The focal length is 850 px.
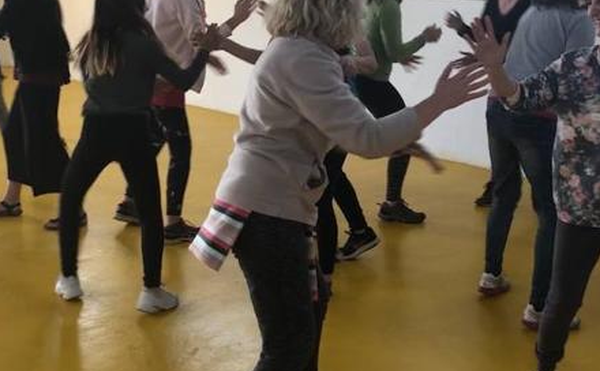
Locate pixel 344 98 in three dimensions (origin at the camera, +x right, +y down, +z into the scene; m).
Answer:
(0.11, -0.21, 2.04)

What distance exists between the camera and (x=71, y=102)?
9337 mm

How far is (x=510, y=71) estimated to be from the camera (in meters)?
3.32

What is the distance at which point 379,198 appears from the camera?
5459 millimetres

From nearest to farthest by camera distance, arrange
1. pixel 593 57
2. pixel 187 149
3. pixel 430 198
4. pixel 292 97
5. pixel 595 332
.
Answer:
pixel 292 97 < pixel 593 57 < pixel 595 332 < pixel 187 149 < pixel 430 198

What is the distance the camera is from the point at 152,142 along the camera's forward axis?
3542 mm

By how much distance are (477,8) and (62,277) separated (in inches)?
149

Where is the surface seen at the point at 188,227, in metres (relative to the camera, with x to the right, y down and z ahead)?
(-0.61, 0.23, 4.68)

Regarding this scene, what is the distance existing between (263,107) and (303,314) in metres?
0.54

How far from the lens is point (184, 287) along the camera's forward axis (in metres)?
3.98

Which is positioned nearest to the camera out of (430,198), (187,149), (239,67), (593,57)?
(593,57)

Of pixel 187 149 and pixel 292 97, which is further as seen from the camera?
pixel 187 149

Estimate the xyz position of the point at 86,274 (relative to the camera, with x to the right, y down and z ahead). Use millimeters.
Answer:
(-1024, 428, 4146)

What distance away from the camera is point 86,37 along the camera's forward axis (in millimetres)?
3459

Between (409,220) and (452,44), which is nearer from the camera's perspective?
(409,220)

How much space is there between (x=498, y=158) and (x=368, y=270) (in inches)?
38.8

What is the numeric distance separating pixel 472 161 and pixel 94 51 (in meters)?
3.73

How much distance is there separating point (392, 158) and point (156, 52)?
207 centimetres

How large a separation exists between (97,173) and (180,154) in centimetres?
98

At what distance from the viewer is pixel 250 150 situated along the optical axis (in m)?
2.16

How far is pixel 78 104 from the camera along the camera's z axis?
924cm

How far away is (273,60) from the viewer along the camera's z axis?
207 cm

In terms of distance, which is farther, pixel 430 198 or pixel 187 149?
pixel 430 198
